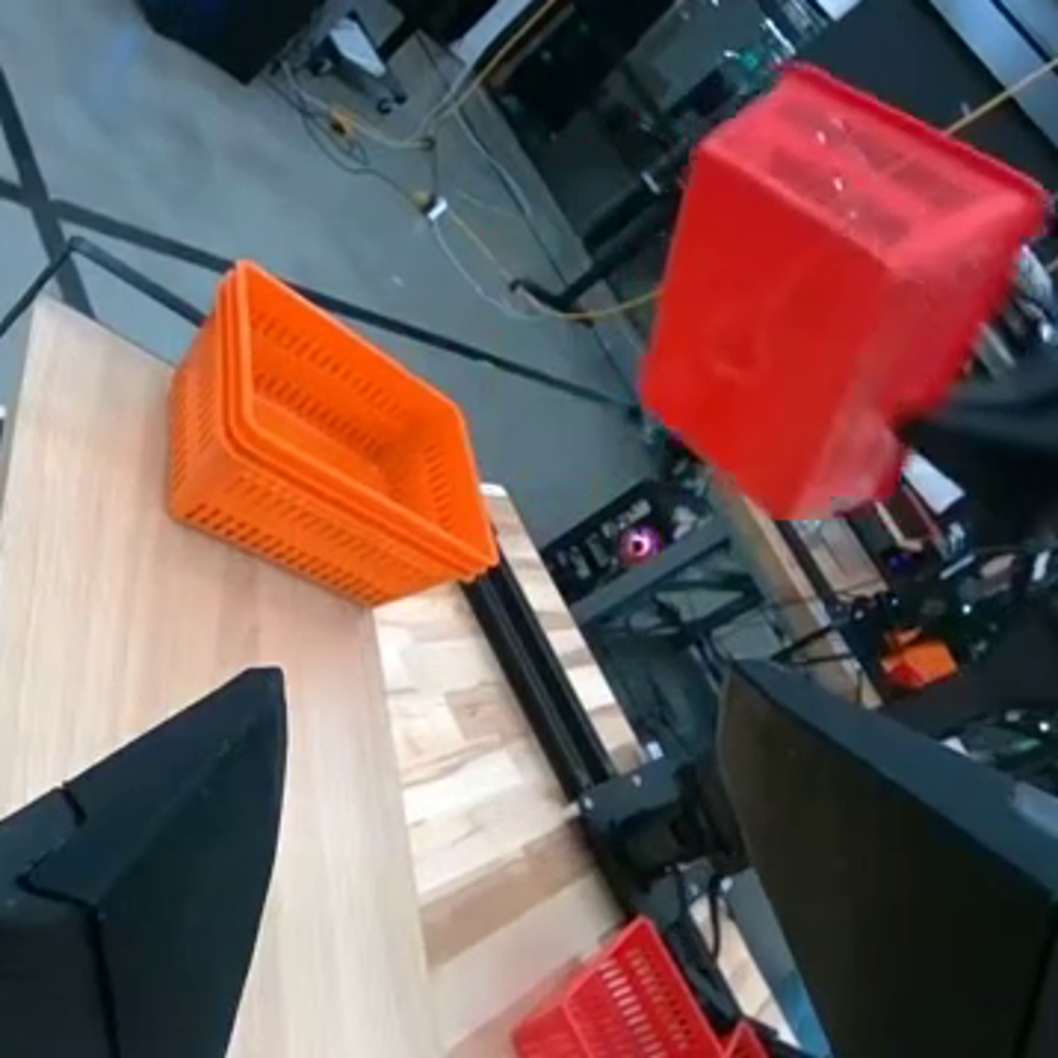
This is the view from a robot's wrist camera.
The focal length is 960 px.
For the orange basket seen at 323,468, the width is 166 mm.
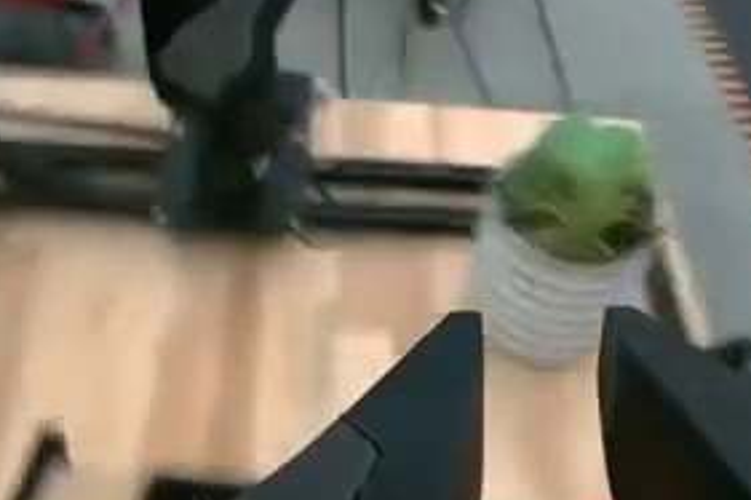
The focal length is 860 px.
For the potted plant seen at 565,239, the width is 125 mm.
